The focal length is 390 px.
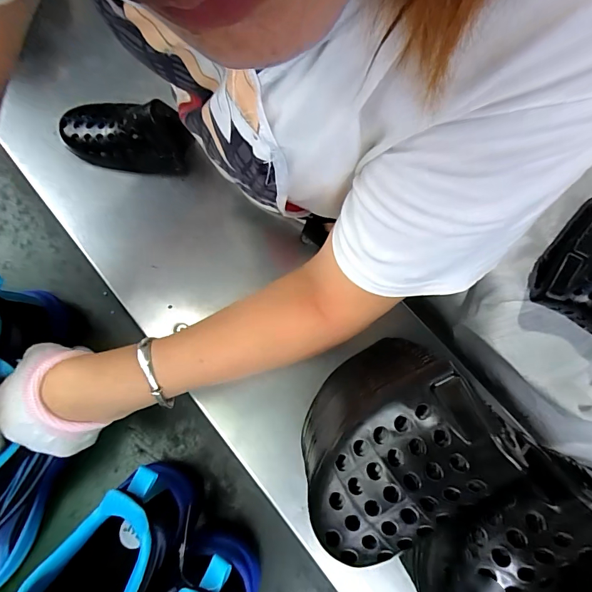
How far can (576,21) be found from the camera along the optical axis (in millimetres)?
119

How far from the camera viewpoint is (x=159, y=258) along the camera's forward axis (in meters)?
0.450

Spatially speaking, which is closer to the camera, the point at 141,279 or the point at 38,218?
the point at 141,279

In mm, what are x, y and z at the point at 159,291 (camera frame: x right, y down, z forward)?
(-151, -5, 431)

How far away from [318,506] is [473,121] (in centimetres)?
23.6

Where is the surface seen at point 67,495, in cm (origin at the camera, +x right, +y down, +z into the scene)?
(-23.5, 20.6, 40.1)

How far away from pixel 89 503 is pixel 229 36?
1.501 ft

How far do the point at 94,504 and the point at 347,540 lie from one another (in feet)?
0.976

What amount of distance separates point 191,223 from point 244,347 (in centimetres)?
25.1

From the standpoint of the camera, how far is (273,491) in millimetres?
374

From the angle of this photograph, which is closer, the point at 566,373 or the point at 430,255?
the point at 430,255

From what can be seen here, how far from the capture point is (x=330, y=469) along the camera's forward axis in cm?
25.4

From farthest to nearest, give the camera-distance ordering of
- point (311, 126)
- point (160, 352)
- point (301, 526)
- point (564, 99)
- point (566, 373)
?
point (566, 373), point (301, 526), point (160, 352), point (311, 126), point (564, 99)

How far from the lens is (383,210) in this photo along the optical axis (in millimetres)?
208

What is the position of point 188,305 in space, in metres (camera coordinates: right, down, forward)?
(-0.120, 0.011, 0.434)

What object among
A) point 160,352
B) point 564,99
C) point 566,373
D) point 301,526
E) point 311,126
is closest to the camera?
point 564,99

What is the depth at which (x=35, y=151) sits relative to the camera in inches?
19.17

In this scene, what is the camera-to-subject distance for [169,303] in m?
0.428

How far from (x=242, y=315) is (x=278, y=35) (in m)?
0.232

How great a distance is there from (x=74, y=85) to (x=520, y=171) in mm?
584

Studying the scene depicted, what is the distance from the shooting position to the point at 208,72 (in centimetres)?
25.5

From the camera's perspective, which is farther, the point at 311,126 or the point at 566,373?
the point at 566,373

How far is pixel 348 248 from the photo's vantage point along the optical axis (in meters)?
0.248
